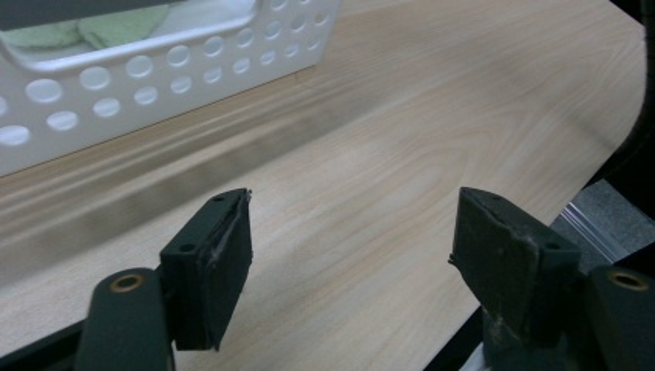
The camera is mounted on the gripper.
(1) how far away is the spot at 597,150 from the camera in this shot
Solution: 9.7 in.
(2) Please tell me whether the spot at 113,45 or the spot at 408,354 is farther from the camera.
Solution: The spot at 113,45.
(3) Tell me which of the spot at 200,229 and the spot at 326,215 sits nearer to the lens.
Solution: The spot at 200,229.
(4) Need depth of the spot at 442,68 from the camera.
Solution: 9.5 in.
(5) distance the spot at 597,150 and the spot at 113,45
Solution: 12.5 in.
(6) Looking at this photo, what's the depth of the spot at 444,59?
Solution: 9.8 in.
